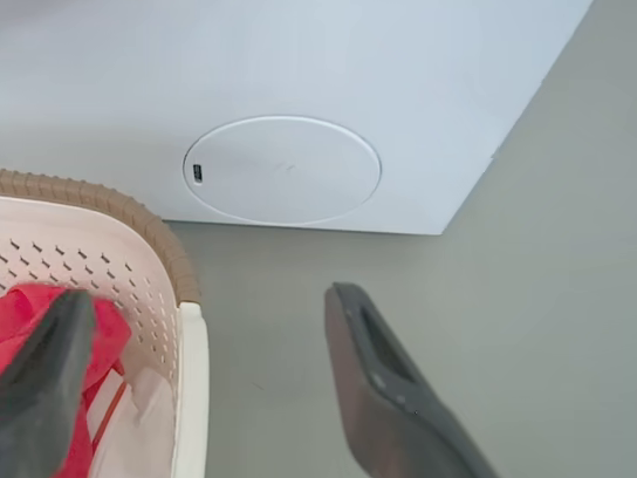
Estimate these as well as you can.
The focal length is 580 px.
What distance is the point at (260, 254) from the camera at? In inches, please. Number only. 14.1
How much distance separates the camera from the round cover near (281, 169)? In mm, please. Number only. 297
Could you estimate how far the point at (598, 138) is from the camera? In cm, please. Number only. 41.6
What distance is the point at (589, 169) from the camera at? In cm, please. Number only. 40.6
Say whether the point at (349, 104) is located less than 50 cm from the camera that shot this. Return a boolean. True
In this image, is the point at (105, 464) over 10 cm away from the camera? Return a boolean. True
